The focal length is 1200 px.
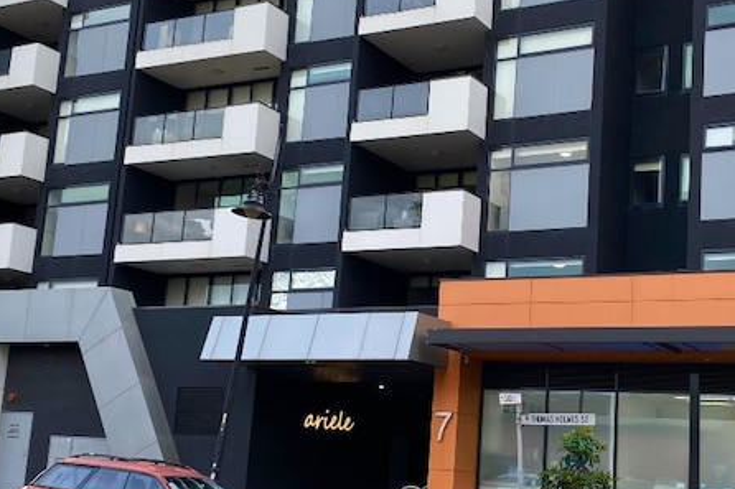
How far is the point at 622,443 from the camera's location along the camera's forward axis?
75.4 feet

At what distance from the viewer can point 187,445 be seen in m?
30.4

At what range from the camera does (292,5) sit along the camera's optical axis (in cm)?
3562

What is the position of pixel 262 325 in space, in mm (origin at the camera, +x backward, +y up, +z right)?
(-27957, -1836, -2369)

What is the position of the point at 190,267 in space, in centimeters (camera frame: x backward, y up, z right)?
(-3604, -66, -517)

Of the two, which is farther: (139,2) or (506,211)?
(139,2)

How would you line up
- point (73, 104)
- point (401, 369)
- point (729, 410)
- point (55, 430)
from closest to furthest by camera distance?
point (729, 410), point (401, 369), point (55, 430), point (73, 104)

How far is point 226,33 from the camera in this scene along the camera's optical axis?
35464mm

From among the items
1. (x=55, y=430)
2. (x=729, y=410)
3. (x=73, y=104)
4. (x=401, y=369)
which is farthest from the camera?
(x=73, y=104)

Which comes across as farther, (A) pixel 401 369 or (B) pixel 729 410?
(A) pixel 401 369

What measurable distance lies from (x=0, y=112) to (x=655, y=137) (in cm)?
2452

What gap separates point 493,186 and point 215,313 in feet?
25.1

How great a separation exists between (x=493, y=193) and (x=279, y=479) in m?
8.90

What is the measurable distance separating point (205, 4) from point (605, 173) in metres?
16.4

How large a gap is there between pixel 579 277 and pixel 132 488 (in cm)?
945

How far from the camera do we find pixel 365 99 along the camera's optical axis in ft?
107

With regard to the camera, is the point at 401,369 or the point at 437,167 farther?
the point at 437,167

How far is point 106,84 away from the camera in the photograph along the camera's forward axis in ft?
127

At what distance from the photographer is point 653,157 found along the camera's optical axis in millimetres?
29537

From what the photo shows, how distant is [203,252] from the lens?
3433 cm

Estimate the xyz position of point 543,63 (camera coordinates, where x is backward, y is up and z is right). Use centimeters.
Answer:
(-3012, 461, 445)

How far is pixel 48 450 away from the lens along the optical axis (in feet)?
108

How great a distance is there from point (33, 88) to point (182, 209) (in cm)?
731
